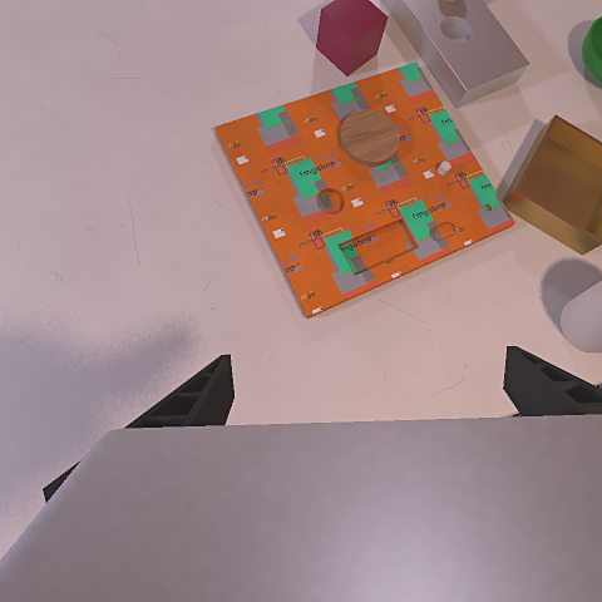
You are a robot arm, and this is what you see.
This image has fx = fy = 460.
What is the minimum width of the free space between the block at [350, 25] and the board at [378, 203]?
1.3 cm

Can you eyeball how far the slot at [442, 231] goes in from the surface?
0.3 cm

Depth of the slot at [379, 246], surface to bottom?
0.8 cm

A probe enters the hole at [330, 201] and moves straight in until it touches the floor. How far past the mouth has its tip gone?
0.6 cm

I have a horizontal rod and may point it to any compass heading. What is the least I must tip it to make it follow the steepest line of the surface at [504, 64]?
0°

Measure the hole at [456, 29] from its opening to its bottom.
0.8 cm

